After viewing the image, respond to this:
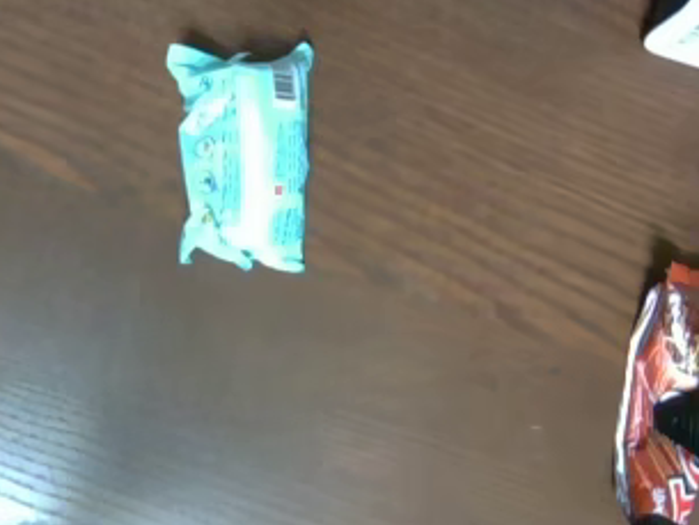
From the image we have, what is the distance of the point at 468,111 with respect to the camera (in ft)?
1.490

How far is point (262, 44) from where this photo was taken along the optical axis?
0.426 meters

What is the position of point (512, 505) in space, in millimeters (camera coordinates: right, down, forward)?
(97, 148, 462)

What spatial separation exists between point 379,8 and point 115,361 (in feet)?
0.831

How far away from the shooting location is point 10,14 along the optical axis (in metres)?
0.394

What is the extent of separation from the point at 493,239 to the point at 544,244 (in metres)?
0.032

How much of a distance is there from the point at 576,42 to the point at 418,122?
4.30 inches

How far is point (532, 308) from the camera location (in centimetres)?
46.4

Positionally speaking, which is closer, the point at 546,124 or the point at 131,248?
the point at 131,248

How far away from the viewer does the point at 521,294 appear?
46.3cm

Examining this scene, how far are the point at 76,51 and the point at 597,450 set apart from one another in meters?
0.388

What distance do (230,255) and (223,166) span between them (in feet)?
0.175

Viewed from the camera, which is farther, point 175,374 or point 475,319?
point 475,319

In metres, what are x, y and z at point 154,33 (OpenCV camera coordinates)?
(-0.110, -0.129, 0.412)

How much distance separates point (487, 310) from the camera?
45.8 cm

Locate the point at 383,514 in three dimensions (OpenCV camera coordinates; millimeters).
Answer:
(20, 150, 443)

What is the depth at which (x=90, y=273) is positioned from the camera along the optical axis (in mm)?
404

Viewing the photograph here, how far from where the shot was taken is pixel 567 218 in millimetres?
469

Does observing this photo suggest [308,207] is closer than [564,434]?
Yes

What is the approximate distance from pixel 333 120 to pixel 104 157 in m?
0.132

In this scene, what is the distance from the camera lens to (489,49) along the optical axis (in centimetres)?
45.7
